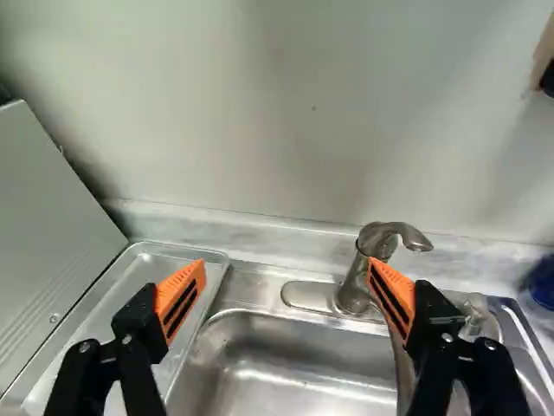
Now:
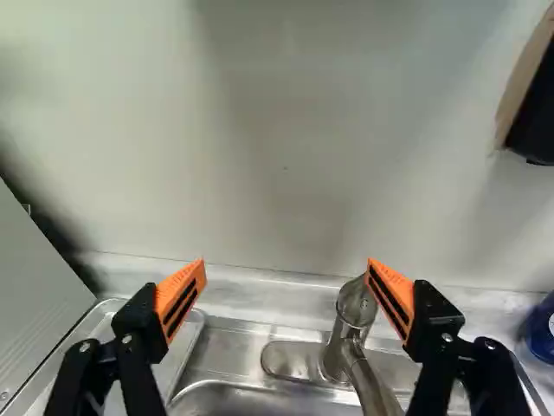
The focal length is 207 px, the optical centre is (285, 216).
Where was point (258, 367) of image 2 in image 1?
[279, 300]
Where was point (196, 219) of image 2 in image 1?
[220, 165]
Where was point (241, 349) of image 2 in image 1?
[263, 286]
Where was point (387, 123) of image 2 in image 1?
[424, 58]
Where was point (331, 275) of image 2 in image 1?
[348, 223]
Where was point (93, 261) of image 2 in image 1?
[124, 206]
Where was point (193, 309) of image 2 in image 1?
[218, 252]
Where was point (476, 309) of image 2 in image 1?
[484, 258]
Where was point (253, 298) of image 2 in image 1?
[273, 244]
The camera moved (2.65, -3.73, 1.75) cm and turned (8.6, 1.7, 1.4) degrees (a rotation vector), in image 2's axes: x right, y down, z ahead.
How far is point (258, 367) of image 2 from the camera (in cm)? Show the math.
Same point in image 1: (279, 300)
Lens distortion: small
Corrected for the turn = (279, 300) rotated by (-8.6, -1.7, -1.4) degrees = (275, 339)
Shift in y = 339 - 367 = -28 px
Pixels from centre = 339 - 216 = 123 px
Depth = (focal length * move down - pixels from centre * move ahead) / shift = (207 * (-3.73) - 123 * 1.75) / (-28) = (-772.11 - 215.25) / (-28) = -987.36 / (-28) = 35.3 cm
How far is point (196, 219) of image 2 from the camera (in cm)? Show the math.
Same point in image 1: (220, 165)
Lens distortion: small
Corrected for the turn = (220, 165) rotated by (-8.6, -1.7, -1.4) degrees = (214, 198)
Shift in y = 198 - 219 = -21 px
Pixels from centre = 198 - 216 = -18 px
Depth = (focal length * move down - pixels from centre * move ahead) / shift = (207 * (-3.73) - (-18) * 1.75) / (-21) = (-772.11 - (-31.5)) / (-21) = -740.61 / (-21) = 35.3 cm
